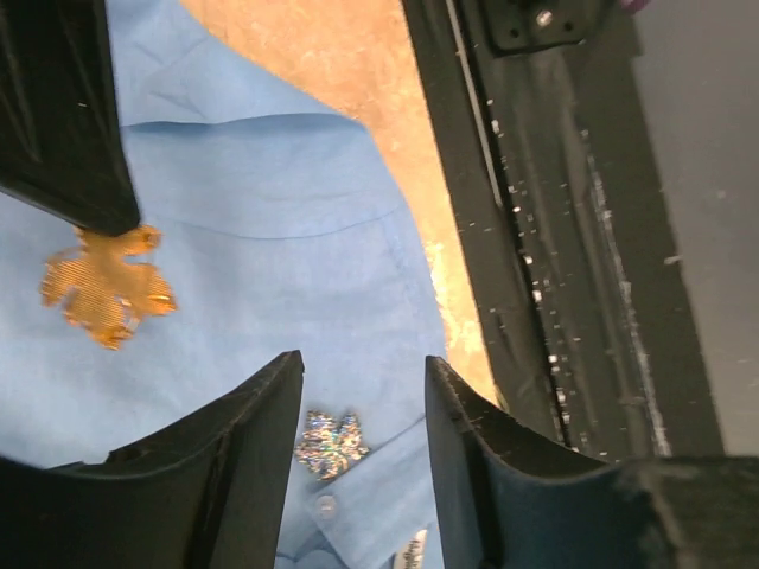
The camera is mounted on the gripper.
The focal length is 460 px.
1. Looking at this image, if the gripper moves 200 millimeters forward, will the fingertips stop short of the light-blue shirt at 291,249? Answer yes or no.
no
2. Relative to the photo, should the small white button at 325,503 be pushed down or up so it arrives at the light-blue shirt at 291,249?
up
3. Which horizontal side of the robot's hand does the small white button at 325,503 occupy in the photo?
left
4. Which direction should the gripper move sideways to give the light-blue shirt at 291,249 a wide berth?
right
